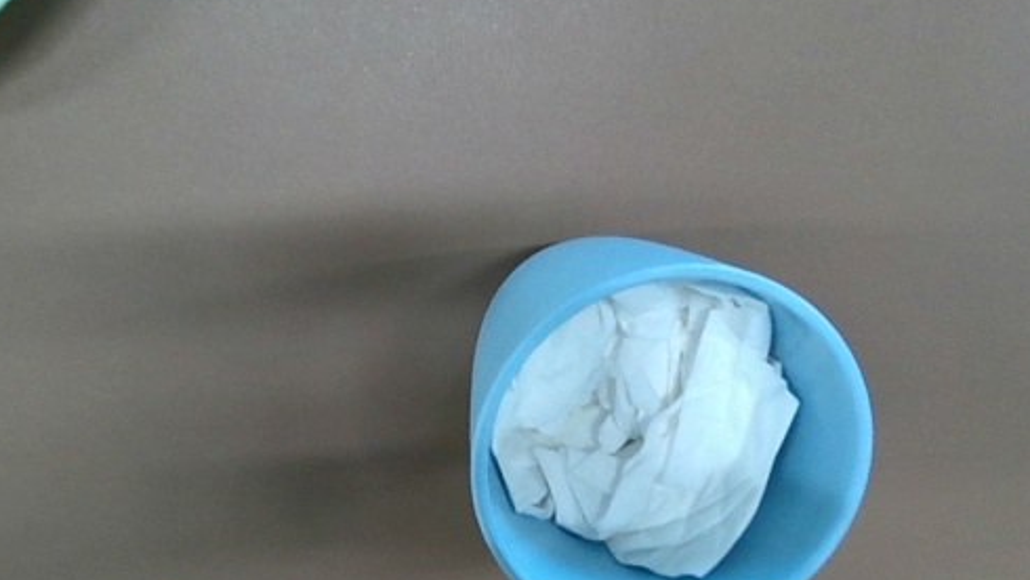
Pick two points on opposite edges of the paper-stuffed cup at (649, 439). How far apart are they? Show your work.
Actual size ≈ 7.8 cm
Endpoints: (471, 439), (871, 439)
Size in pixels = 871 - 471 = 400 px
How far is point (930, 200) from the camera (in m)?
0.259
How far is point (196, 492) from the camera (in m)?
0.258
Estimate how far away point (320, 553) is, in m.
0.267
